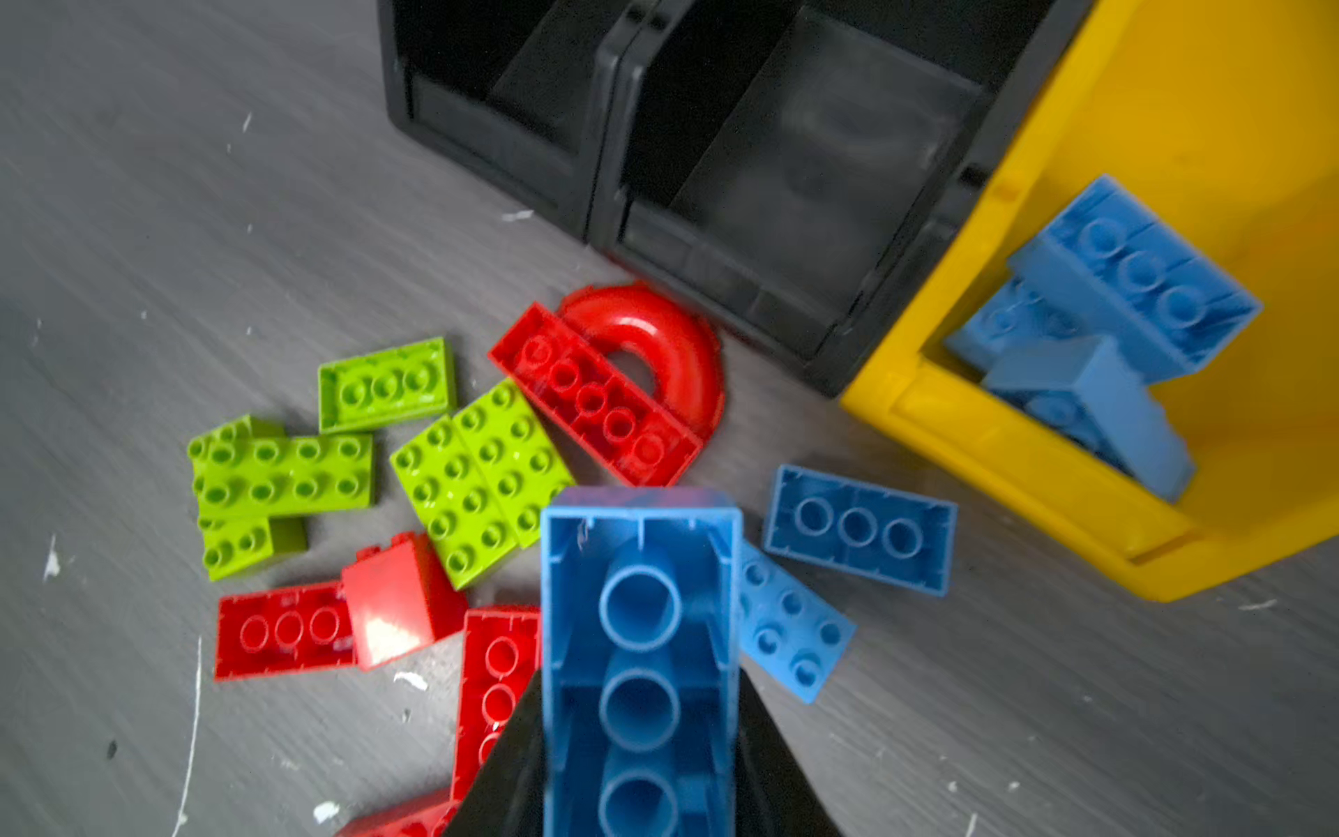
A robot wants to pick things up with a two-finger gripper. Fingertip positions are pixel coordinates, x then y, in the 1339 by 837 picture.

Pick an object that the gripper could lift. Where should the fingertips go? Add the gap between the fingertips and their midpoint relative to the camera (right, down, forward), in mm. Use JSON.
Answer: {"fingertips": [[316, 533], [328, 354]], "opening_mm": 81, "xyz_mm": [-152, 8, 224]}

